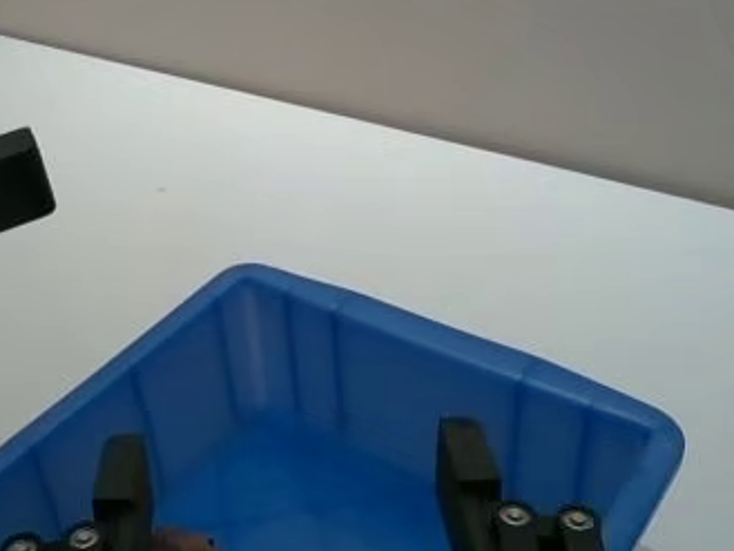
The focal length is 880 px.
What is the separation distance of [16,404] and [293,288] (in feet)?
0.518

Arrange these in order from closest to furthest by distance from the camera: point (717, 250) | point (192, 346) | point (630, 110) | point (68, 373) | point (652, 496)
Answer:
point (652, 496)
point (192, 346)
point (68, 373)
point (717, 250)
point (630, 110)

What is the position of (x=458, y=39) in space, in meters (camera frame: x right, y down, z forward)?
(0.053, -0.140, 0.520)

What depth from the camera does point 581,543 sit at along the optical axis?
0.150 metres

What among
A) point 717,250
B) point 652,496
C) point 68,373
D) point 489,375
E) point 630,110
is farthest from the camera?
point 630,110

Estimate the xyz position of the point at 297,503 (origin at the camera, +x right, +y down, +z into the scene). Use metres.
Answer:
(-0.027, 0.086, 0.338)

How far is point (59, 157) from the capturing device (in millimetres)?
565

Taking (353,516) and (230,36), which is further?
(230,36)

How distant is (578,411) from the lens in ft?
0.942

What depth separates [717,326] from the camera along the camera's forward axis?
413 millimetres

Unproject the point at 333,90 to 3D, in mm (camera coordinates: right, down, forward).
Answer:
(-23, -125, 588)

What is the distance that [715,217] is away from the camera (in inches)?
18.58

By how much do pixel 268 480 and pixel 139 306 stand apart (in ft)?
0.469

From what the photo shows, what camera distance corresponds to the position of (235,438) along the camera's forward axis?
1.189 feet

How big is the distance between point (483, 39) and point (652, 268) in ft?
0.542

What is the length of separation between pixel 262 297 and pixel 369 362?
0.049 meters

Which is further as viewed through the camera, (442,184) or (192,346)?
(442,184)

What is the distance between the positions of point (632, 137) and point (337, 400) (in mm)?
251

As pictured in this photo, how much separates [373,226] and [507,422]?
0.200 metres

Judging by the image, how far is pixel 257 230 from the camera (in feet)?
1.605

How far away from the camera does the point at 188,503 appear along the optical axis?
1.107ft

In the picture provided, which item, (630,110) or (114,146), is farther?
(114,146)

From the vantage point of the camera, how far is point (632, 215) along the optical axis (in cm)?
47.7
